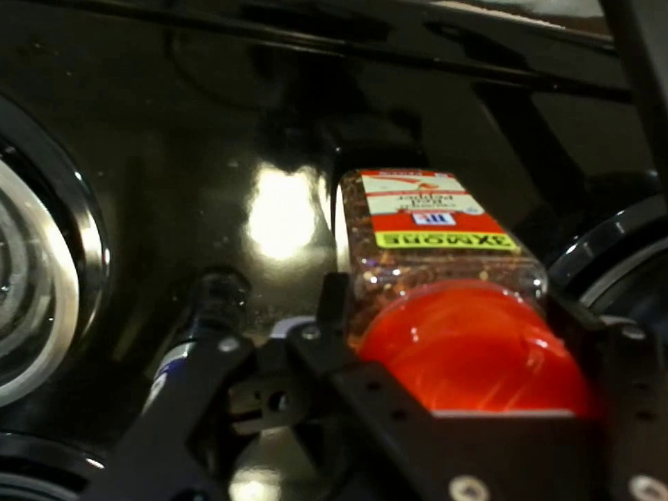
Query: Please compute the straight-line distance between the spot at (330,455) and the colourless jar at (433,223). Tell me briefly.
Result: Around 8.5 centimeters.
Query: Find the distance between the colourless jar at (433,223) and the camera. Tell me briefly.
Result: 16.6 centimeters.
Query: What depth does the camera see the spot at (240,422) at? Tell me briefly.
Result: It's about 11.3 centimeters away.
